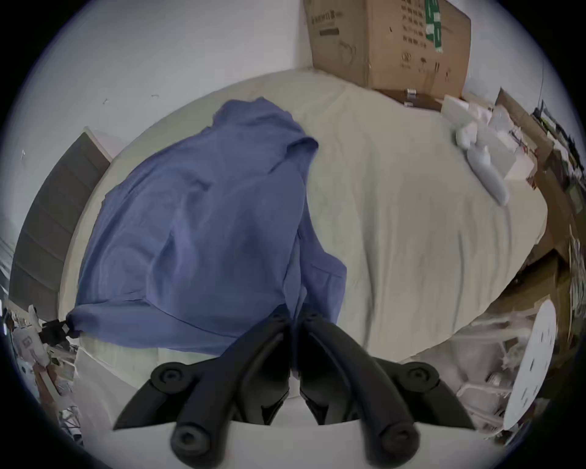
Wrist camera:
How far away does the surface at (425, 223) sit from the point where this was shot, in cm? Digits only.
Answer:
15.8
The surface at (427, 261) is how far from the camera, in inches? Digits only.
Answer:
5.5
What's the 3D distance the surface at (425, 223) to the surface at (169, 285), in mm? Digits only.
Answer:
306
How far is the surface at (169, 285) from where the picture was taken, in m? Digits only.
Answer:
0.168
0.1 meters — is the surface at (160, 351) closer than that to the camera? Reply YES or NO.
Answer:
NO
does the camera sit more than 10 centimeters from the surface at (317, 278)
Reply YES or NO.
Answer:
YES
